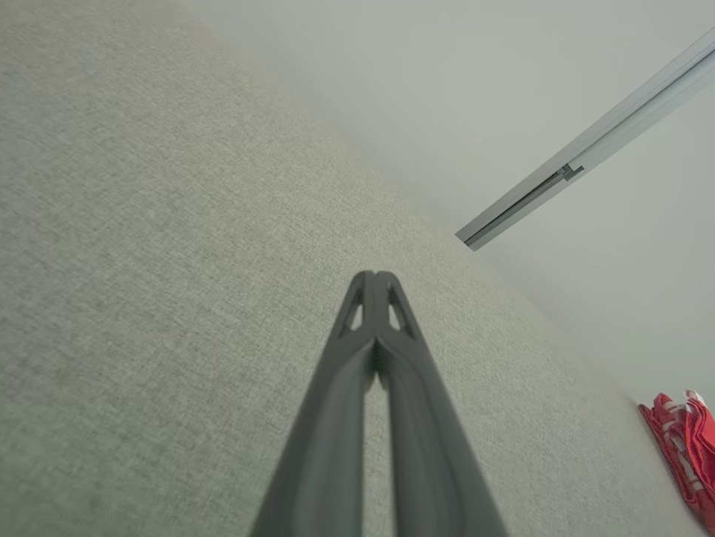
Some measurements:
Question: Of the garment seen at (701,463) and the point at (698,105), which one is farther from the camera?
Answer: The point at (698,105)

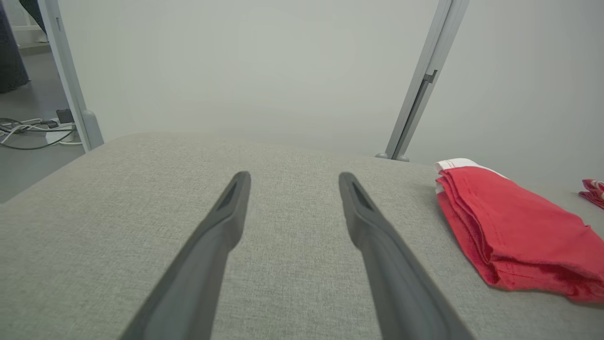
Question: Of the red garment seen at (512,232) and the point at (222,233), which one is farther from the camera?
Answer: The red garment seen at (512,232)

